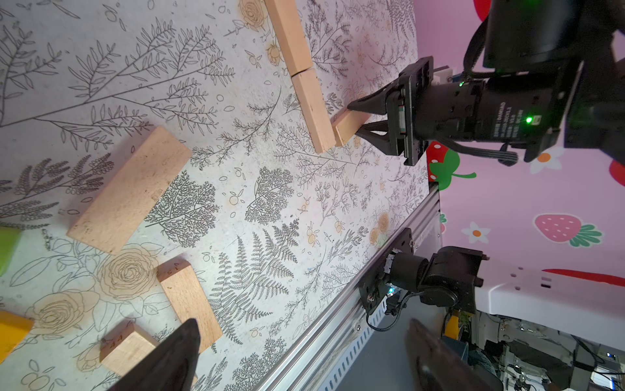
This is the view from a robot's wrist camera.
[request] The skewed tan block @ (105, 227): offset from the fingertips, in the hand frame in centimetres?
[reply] 13.4 left, 0.8 up and 6.2 forward
